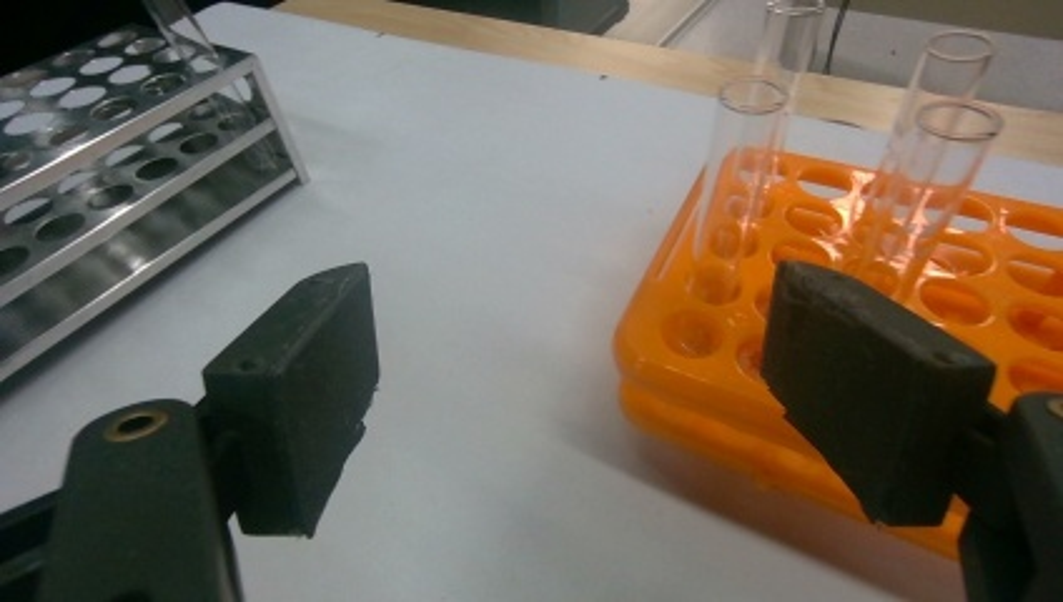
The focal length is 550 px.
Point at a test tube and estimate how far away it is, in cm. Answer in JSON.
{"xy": [748, 131], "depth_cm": 12.5}
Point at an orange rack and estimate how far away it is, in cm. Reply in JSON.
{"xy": [698, 402], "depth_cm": 15.6}
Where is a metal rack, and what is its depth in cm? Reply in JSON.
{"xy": [149, 149], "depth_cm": 26.2}
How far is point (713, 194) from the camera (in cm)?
14.6
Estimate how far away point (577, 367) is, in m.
0.22
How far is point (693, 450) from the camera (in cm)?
17.5
